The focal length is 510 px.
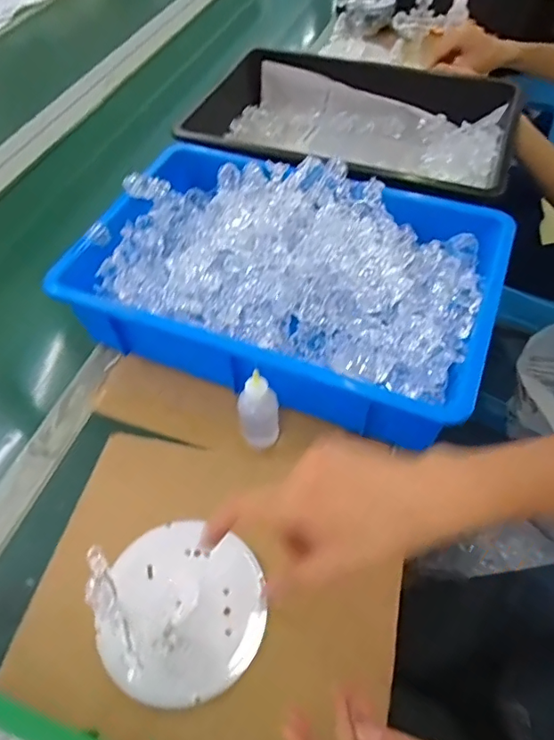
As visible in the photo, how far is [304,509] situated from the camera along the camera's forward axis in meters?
0.304

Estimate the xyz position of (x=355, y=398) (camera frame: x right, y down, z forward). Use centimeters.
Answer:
(6.5, 2.3, 41.8)

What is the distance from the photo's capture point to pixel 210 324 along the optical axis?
1.747 ft

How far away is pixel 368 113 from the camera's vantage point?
78.1 cm

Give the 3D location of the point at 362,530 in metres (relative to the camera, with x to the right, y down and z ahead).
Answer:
(0.050, 0.094, 0.297)

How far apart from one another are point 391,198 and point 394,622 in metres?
0.415

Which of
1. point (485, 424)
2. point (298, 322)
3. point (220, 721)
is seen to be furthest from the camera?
point (485, 424)

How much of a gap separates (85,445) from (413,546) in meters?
0.343

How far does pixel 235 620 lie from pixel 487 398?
3.067 ft

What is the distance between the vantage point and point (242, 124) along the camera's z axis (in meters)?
0.779

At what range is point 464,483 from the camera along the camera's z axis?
290mm

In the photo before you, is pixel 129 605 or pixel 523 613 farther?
pixel 523 613

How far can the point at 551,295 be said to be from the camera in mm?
1012

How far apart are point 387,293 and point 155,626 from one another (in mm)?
352

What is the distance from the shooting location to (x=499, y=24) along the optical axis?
1095 millimetres

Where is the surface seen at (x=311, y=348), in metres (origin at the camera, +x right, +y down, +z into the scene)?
(0.035, -0.022, 0.523)

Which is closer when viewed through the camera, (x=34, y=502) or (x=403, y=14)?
(x=34, y=502)

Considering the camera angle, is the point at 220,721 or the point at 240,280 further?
the point at 240,280

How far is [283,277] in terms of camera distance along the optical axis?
1.723ft

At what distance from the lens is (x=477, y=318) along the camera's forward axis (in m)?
0.467

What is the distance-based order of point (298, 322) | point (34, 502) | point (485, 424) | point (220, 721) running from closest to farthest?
1. point (220, 721)
2. point (34, 502)
3. point (298, 322)
4. point (485, 424)

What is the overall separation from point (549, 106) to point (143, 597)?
5.745 feet
